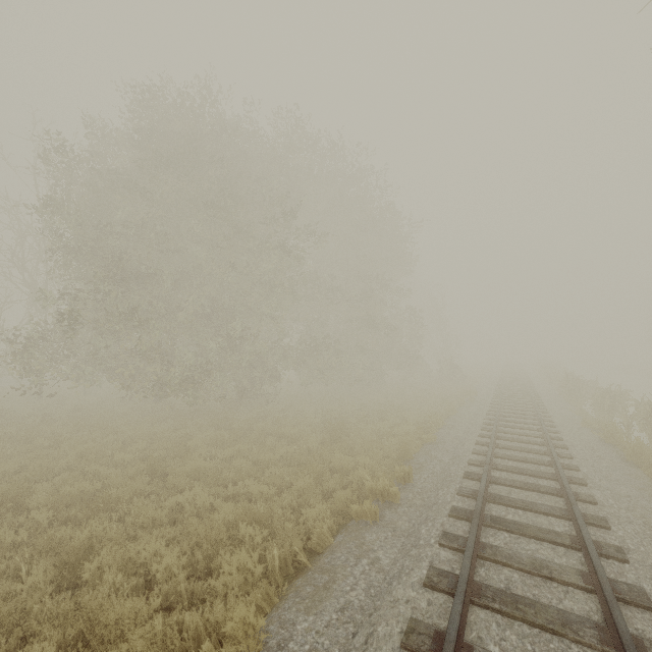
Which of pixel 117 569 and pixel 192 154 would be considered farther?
pixel 192 154

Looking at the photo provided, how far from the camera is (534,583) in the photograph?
4344 millimetres

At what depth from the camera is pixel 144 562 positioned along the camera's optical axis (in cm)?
547

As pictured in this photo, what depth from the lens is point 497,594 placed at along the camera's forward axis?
4.07 meters

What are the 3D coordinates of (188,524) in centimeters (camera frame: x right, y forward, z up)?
(-252, 598, -364)

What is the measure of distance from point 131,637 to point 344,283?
20.8 metres

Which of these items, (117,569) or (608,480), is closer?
(117,569)

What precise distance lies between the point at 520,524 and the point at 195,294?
1329cm

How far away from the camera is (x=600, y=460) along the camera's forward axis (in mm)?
9430

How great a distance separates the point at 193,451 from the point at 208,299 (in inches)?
305

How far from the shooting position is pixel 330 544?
579 centimetres

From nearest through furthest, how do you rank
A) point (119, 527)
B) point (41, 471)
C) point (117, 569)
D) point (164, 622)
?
1. point (164, 622)
2. point (117, 569)
3. point (119, 527)
4. point (41, 471)

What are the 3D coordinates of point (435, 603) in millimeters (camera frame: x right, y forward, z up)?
(1340, 3988, -3396)

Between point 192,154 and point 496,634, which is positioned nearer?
point 496,634

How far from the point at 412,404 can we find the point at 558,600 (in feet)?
47.3

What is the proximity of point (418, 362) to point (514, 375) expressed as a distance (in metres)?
13.8

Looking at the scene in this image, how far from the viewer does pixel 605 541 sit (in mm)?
5305

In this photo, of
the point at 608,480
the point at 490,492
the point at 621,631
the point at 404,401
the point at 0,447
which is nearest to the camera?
the point at 621,631

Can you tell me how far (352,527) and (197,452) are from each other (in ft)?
19.9

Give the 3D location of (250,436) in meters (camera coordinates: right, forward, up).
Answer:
(-2.70, 11.59, -3.93)

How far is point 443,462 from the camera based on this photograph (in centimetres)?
918

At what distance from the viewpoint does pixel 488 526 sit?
5.66 metres

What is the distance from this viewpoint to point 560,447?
10008 mm
